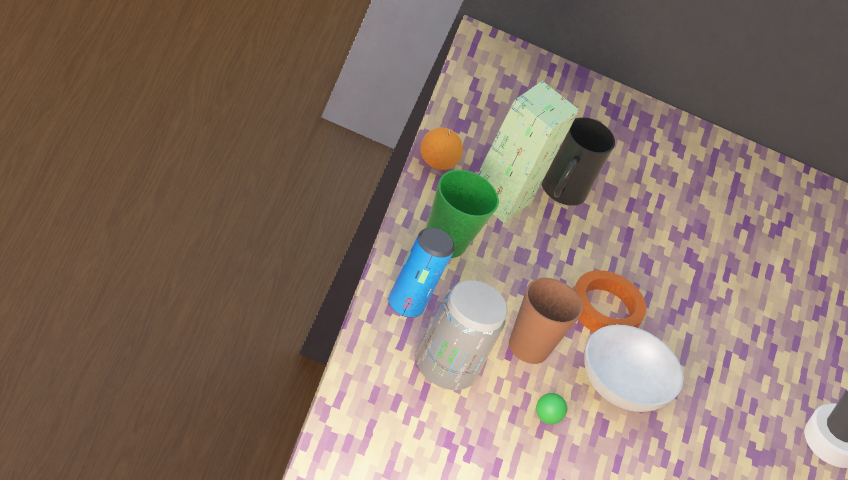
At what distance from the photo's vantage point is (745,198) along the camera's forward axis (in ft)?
14.84

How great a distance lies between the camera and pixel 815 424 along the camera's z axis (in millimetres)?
4182

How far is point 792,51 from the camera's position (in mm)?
4503

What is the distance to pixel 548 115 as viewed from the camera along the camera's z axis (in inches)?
164.94

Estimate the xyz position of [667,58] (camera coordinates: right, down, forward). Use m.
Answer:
(0.373, -0.278, 4.567)

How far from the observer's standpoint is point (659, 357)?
4.17 meters

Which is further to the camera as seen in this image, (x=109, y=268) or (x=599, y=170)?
(x=109, y=268)

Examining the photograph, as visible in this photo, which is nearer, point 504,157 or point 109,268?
point 504,157

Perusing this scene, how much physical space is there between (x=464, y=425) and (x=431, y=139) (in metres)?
0.50

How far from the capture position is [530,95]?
165.60 inches

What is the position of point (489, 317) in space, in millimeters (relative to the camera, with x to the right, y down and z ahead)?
(87, 103, 3957)

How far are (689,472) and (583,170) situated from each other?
1.649 feet

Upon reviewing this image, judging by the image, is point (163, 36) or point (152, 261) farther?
point (163, 36)

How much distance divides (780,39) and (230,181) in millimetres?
1279

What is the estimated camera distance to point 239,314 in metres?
5.17

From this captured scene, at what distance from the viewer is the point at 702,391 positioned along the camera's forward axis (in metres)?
4.20

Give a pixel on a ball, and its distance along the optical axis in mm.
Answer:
(551, 408), 4024 mm

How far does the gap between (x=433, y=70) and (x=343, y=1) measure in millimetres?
1189
